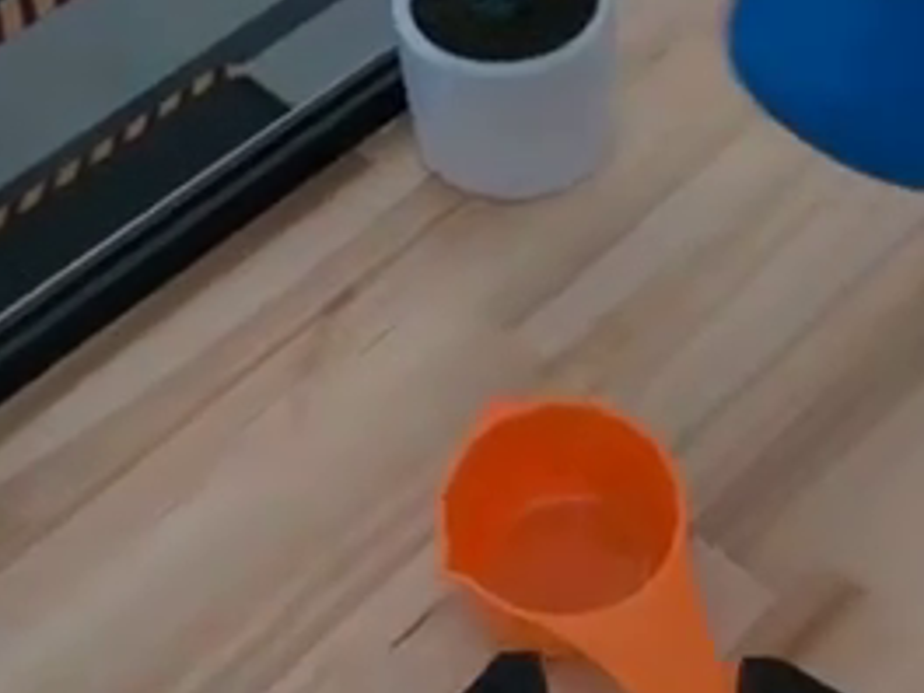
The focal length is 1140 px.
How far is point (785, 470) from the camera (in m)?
0.452
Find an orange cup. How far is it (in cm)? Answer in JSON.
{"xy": [565, 502], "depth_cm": 43.9}
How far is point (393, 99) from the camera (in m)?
0.544
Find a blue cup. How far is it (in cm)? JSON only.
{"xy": [915, 36], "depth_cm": 22.0}
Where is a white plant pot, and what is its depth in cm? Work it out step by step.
Pixel: (512, 117)
Opposite edges: (405, 79), (614, 62)
Size in pixels = sqrt((614 - 405)^2 + (79 - 62)^2) = 210 px
True size ≈ 9.0 cm
Distance = focal length * true size / size in pixels = 1140 * 9.0 / 210 = 48.9 cm
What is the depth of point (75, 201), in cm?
164.2
